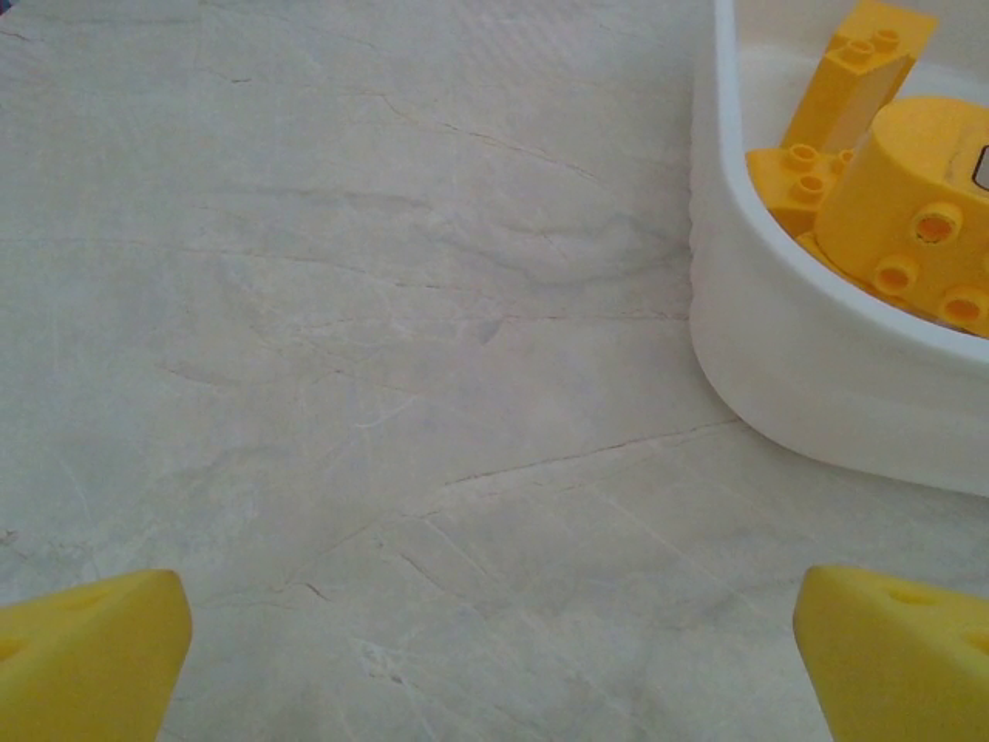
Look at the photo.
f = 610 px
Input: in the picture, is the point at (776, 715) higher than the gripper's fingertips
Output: No.
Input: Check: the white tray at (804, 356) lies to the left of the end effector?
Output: No.
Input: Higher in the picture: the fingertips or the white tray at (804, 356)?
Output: The white tray at (804, 356).
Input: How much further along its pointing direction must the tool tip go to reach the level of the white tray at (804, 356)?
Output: About 4.8 centimetres.
